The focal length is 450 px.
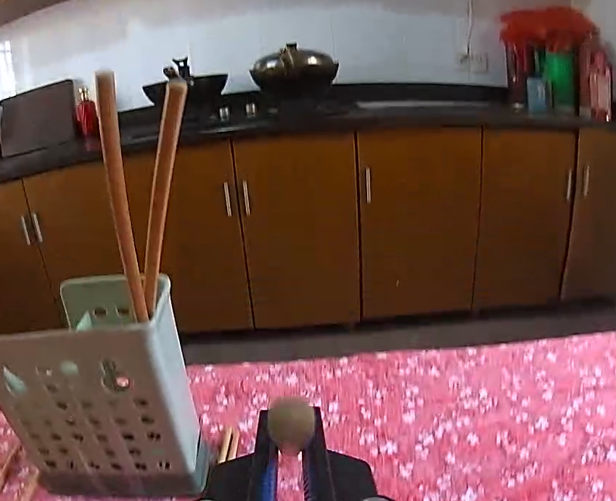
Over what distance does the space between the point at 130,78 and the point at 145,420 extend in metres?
1.86

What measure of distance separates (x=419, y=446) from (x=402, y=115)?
3.862 ft

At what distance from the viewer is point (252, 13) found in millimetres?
1680

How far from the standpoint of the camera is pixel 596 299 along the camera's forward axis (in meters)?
1.66

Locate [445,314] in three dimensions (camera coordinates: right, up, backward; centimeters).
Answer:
(52.9, -23.4, -165.7)

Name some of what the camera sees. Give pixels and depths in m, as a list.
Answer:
- holder [94,413]: 0.231 m

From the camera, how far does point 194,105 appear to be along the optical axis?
149.0cm

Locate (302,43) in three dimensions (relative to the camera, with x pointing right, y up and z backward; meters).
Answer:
(-0.017, 0.869, -1.733)

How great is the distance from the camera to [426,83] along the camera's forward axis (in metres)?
1.80

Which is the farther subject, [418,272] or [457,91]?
[457,91]

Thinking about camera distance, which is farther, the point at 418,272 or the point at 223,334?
the point at 223,334

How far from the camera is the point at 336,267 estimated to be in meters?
1.49

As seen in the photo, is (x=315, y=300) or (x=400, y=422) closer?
(x=400, y=422)

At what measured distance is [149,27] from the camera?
5.500ft

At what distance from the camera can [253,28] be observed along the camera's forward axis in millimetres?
1704

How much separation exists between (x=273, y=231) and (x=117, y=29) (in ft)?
3.90

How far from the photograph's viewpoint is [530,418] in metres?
0.31

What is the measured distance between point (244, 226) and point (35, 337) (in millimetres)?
1227
